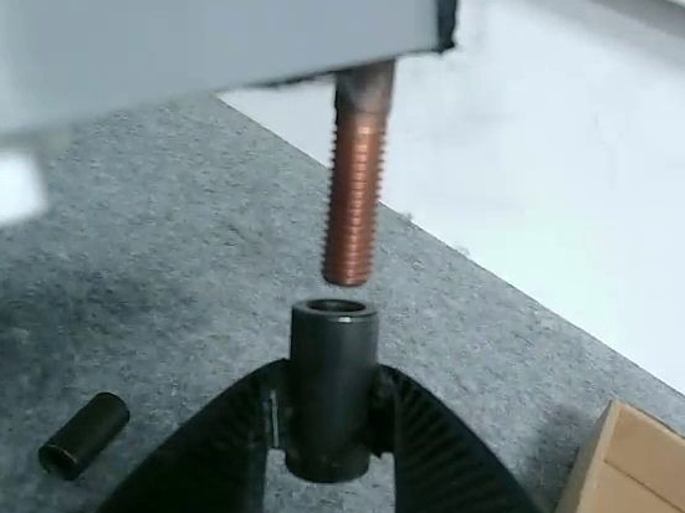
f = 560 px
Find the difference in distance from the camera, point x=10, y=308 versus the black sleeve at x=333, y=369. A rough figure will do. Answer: Depth difference is 175 millimeters.
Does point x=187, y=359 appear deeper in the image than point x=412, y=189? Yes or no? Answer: no
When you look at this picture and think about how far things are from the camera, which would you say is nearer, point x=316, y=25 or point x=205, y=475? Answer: Point x=316, y=25.
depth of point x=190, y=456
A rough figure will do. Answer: The depth is 92 millimeters.
